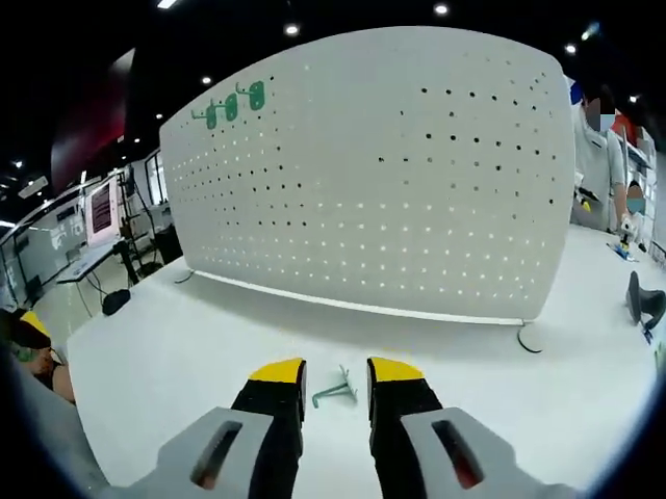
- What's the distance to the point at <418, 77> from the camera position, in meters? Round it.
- ~0.16 metres
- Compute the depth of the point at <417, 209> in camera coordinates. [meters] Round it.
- ~0.22 metres
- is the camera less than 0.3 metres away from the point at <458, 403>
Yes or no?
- Yes
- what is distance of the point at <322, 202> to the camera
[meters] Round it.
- ~0.26 metres
